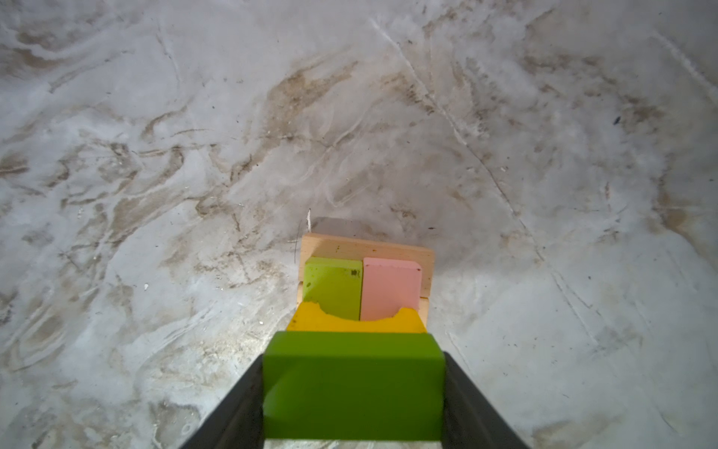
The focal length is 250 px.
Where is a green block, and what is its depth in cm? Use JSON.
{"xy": [350, 385], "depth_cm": 8.0}
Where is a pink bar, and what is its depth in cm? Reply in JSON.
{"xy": [392, 278], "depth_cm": 12.5}
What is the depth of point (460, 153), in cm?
14.9
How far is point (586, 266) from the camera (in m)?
0.151
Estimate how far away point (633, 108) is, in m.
0.144
